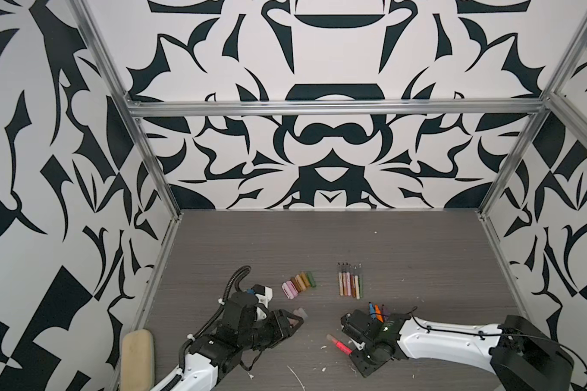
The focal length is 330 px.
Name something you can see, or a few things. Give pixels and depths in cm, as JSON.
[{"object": "green pen pink cap", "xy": [361, 282], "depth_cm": 102.4}]
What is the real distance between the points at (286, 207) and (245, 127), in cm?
35.5
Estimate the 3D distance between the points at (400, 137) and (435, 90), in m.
0.166
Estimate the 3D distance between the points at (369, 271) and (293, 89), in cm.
59.5
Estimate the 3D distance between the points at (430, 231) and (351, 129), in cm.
48.1
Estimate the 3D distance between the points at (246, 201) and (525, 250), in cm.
96.5
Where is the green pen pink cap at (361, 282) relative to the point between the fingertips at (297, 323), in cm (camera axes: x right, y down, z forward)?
18.8, -7.9, 20.2
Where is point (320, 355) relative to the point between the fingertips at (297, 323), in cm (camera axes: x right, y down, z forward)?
5.7, 10.2, 6.8
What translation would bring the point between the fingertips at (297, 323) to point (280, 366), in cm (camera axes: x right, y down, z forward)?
-5.0, 12.6, 4.9
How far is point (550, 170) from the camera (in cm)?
93.9
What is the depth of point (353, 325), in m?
0.701
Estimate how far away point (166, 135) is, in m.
1.028
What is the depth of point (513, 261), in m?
1.116
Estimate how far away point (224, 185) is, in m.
1.185
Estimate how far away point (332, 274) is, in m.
1.044
